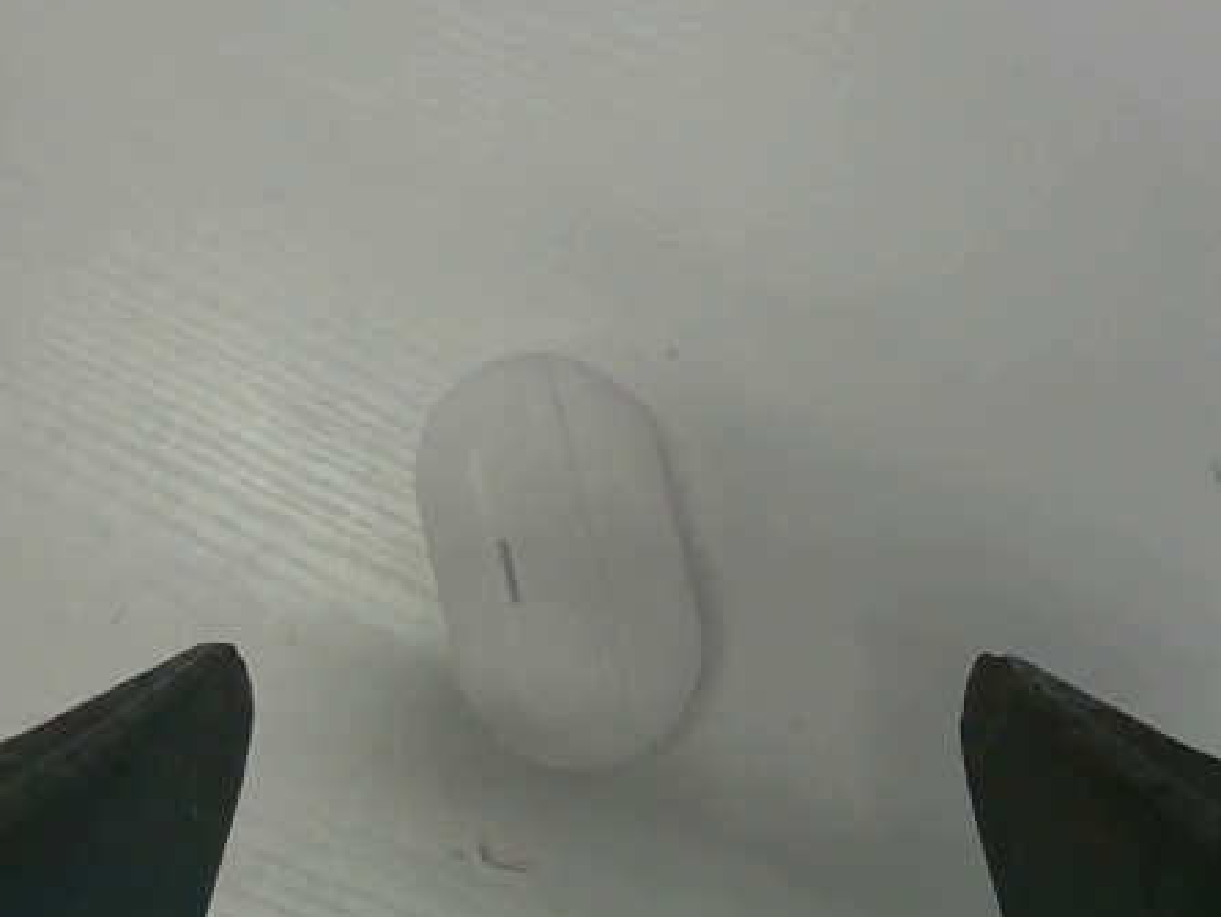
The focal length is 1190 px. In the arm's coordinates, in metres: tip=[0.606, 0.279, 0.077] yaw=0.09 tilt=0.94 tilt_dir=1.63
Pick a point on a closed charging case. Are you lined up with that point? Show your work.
Closed charging case: at (559, 557)
Going straight down, the gripper lands at: (595, 666)
Offset right in the image ≈ -0.005 m
Offset up in the image ≈ 0.018 m
Image right, in the arm's axes = (cos(yaw), sin(yaw)) = (cos(0.09), sin(0.09)) = (0.996, 0.090)
Image up, in the arm's axes = (-sin(yaw), cos(yaw)) = (-0.090, 0.996)
Move = offset right × image right + offset up × image up = -0.005 × (0.996, 0.090) + 0.018 × (-0.090, 0.996) = (-0.007, 0.017) m
Goal = tip + move = (0.606, 0.279) + (-0.007, 0.017) = (0.599, 0.296) m
Distance to move = √((-0.007)² + 0.017²) = 0.018 m
Lined up (within 0.02 m)? 0.018 < 0.02, so yes
